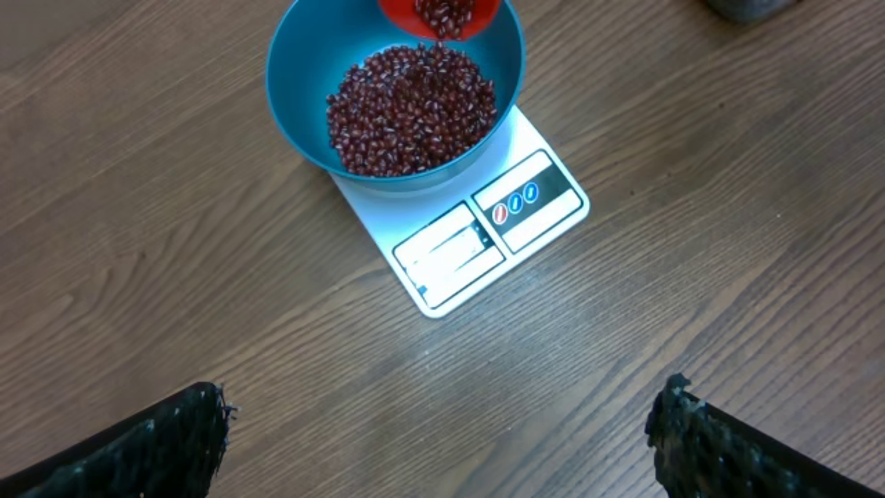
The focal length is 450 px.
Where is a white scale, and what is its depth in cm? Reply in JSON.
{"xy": [457, 230], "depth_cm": 34.2}
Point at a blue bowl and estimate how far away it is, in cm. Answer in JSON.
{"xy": [333, 32], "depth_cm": 33.4}
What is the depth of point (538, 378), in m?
0.329
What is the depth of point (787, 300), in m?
0.326
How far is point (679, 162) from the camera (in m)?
0.358
